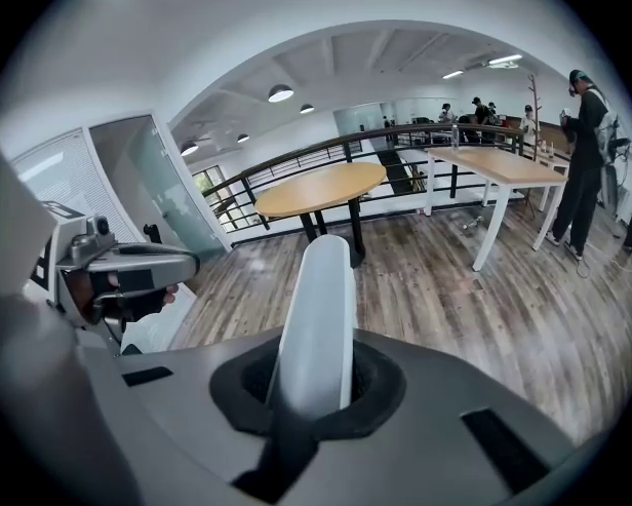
Comparing the spot at pixel (x=216, y=171) with the spot at pixel (x=326, y=148), the object at greater depth is the spot at pixel (x=216, y=171).
Weighing the spot at pixel (x=345, y=159) against the spot at pixel (x=222, y=249) for camera distance, the nearer is the spot at pixel (x=345, y=159).
Of the spot at pixel (x=398, y=138) and the spot at pixel (x=181, y=293), the one with the larger depth is the spot at pixel (x=398, y=138).
Straight-line distance, the spot at pixel (x=345, y=159) to the spot at pixel (x=398, y=138): 21.2 feet.
The segment joining the spot at pixel (x=326, y=148) and the spot at pixel (x=216, y=171) has a length of 23.5 feet.
Relative to the camera, the spot at pixel (x=312, y=209) sits at a depth of 2.4 feet.
As the crow flies, the spot at pixel (x=181, y=293) to the spot at pixel (x=312, y=209) is 6.1 feet.
